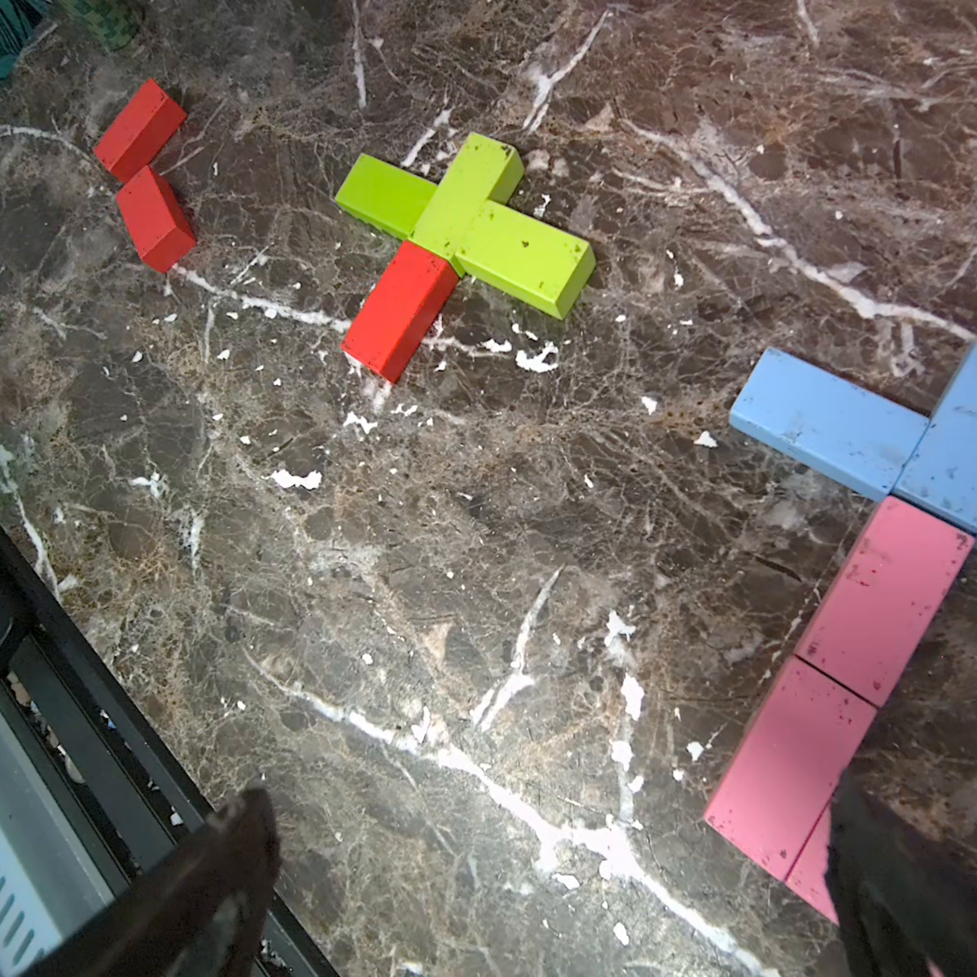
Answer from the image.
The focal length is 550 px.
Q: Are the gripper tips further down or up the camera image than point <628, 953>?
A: up
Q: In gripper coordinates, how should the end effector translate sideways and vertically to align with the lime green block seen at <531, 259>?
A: 0.9 cm left, then 6.9 cm up
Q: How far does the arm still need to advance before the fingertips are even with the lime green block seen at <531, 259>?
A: 20.5 cm
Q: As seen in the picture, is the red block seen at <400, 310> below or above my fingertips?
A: above
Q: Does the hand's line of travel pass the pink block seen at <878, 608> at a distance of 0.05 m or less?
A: nope
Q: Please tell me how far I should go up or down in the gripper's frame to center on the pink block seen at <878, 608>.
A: 2.3 cm down
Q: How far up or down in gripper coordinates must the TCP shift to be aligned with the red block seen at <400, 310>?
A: 4.7 cm up
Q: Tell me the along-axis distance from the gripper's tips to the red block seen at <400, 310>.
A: 21.3 cm
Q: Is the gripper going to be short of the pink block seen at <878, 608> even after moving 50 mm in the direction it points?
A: yep
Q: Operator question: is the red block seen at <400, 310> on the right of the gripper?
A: nope
